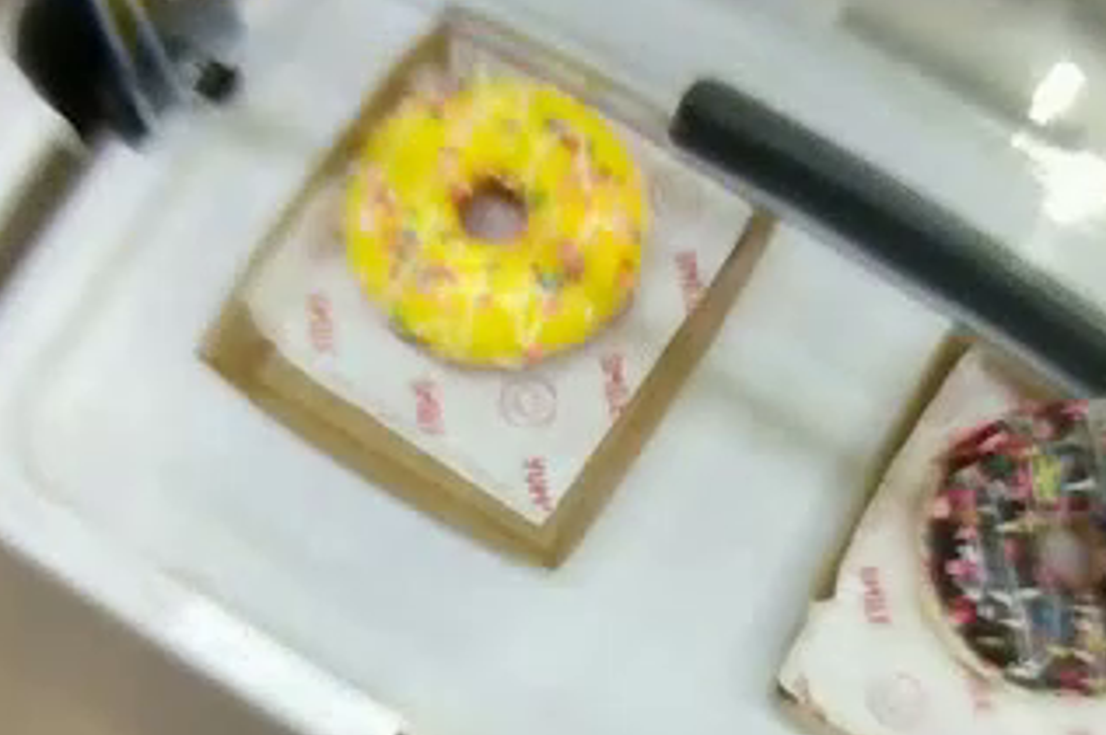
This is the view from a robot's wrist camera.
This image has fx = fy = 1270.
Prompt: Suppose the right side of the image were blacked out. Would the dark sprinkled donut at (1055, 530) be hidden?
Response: Yes

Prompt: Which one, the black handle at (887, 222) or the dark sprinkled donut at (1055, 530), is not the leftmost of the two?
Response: The dark sprinkled donut

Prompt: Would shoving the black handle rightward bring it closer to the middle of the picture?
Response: No

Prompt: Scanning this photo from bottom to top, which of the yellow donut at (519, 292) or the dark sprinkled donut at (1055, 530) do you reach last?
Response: The yellow donut

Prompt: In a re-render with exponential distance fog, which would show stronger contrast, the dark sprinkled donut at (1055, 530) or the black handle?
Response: The black handle

